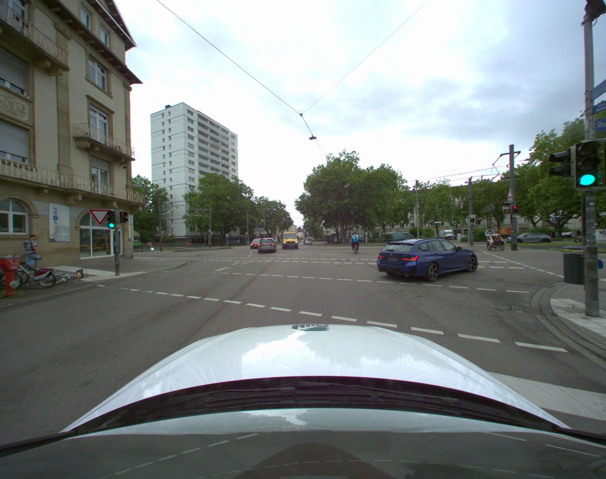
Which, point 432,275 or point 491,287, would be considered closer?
point 491,287

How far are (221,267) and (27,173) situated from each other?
11.1 metres

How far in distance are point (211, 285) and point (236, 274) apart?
8.66 ft

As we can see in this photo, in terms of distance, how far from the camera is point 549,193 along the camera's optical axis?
3619cm

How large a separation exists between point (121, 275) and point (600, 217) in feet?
267

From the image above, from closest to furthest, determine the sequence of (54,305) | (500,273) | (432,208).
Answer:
(54,305) < (500,273) < (432,208)

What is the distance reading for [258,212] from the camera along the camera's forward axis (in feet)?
234

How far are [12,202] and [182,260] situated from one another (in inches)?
355

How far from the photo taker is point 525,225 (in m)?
76.3

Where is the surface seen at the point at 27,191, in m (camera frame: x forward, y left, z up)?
(12.04, 14.86, 2.42)

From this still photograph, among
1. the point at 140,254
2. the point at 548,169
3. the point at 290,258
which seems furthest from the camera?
the point at 140,254

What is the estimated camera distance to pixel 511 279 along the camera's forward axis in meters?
7.77

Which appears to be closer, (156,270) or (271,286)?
(271,286)

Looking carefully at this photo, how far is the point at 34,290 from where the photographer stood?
7692 mm

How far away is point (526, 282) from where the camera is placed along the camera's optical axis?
737 centimetres

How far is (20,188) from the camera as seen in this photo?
38.5 ft

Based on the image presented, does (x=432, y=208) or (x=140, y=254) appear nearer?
(x=140, y=254)

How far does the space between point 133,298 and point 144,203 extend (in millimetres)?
16865

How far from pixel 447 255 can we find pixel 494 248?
1455 cm

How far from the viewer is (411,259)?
286 inches

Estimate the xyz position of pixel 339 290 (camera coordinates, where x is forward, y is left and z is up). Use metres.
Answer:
(6.63, -0.95, -1.52)

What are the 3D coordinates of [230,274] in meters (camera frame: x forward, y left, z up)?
(10.11, 3.44, -1.62)

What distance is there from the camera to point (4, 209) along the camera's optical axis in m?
11.3
